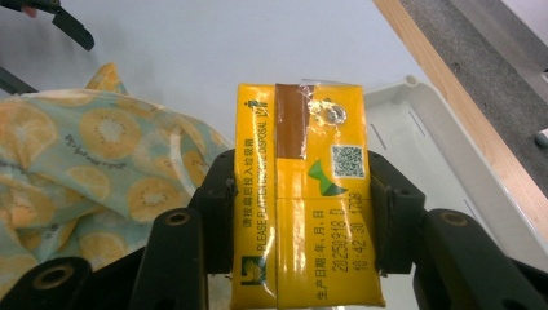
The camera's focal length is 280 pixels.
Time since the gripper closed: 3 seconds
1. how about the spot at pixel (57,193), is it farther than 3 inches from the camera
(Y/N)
Y
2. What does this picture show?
It shows a yellow printed carton held between the black jaws of a gripper, with a fruit-patterned fabric item and a white tray on the table around it.
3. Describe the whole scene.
A black gripper holds a yellow carton with printed Chinese and English text above a light-coloured table. To the left is a pale green cloth or bag with an orange-slice pattern, and to the right is a white plastic tray. Grey carpet is visible past the wooden edge of the table.
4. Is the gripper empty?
No, it is holding a yellow carton.
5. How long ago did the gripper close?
3 seconds ago
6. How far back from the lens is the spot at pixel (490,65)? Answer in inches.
approx. 51.3 inches
